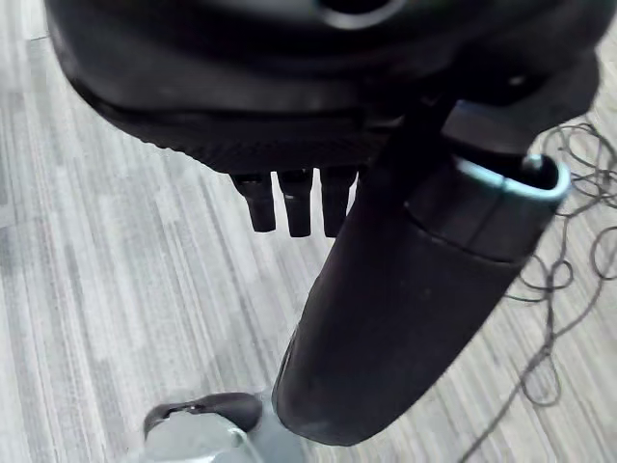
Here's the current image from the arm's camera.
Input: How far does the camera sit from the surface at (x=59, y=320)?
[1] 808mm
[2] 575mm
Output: 2
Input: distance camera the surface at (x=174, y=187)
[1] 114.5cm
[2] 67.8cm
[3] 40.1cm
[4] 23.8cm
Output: 2
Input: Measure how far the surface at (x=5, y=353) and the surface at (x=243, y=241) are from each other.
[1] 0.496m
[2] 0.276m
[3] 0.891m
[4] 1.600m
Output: 1
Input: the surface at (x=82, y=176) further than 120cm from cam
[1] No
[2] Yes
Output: 1
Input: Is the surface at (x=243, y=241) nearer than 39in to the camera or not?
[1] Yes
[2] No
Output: 1
